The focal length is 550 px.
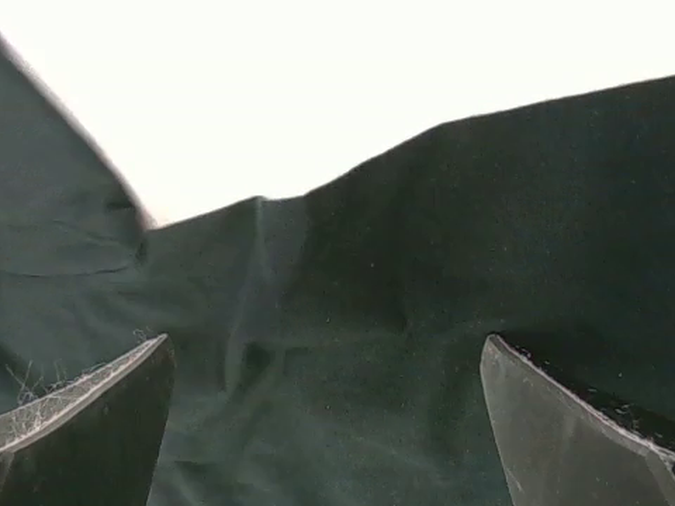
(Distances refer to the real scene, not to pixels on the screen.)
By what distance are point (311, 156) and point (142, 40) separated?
81 millimetres

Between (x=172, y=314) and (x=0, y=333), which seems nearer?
(x=172, y=314)

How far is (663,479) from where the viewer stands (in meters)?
0.068

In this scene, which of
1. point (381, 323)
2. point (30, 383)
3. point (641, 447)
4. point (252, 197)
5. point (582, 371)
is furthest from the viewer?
point (30, 383)

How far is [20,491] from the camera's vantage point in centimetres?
7.5

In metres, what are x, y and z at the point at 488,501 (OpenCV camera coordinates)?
(0.045, 0.073, 0.159)

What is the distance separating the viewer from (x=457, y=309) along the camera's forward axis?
0.149 m

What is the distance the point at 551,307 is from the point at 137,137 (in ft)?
0.522

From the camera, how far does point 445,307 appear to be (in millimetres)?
151

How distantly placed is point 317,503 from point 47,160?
0.182 metres

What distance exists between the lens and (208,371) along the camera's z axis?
0.682 ft

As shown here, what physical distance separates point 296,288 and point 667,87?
0.111 m

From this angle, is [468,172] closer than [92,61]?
Yes

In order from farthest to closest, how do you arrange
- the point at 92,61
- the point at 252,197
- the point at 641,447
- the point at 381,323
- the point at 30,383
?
the point at 30,383, the point at 92,61, the point at 252,197, the point at 381,323, the point at 641,447

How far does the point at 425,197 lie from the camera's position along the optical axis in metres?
0.149

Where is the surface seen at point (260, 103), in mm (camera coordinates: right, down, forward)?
(-24, -47, 175)

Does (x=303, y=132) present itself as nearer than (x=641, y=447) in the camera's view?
No

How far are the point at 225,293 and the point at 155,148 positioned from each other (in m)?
0.060

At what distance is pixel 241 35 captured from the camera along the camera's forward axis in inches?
6.81

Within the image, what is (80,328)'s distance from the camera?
0.834ft

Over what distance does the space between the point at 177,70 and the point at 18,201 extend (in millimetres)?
116

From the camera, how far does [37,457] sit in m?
0.080

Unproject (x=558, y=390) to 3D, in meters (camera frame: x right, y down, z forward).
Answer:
(0.042, 0.026, 0.102)
